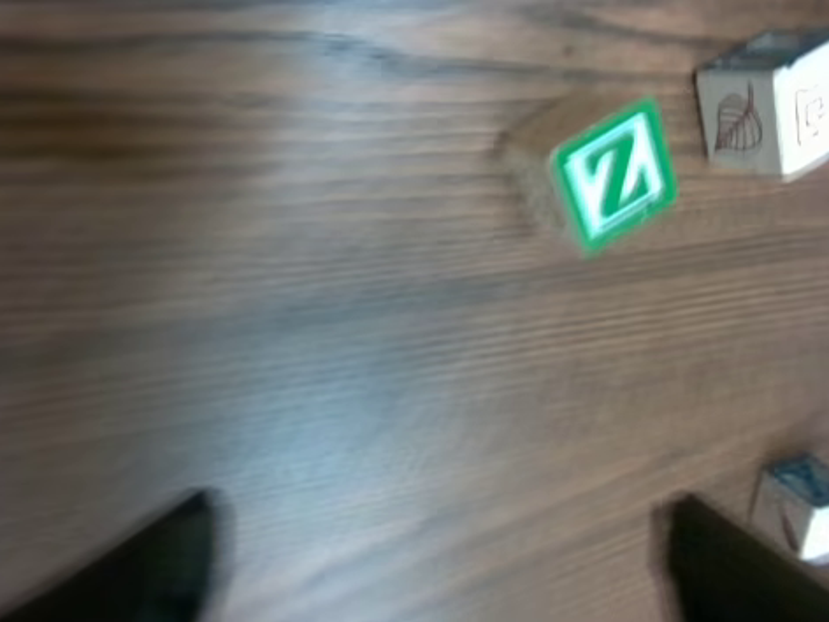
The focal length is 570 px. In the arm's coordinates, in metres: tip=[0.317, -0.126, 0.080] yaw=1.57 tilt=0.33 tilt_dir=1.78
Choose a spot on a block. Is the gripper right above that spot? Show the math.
Block: pixel (782, 88)
Spot straight below the gripper: (344, 321)
Error right in the image ≈ 0.117 m
Error up in the image ≈ 0.067 m
Image right, in the arm's axes = (cos(yaw), sin(yaw)) = (cos(1.57), sin(1.57)) = (0.001, 1.000)
Image up, in the arm's axes = (-sin(yaw), cos(yaw)) = (-1.000, 0.001)
Move = error right · image right + error up · image up = 0.117 · (0.001, 1.000) + 0.067 · (-1.000, 0.001) = (-0.067, 0.117) m
New position = tip + move = (0.317, -0.126) + (-0.067, 0.117) = (0.250, -0.009) m
Distance to move = √((-0.067)² + 0.117²) = 0.135 m
Lined up (within 0.02 m)? 0.135 ≥ 0.02, so no
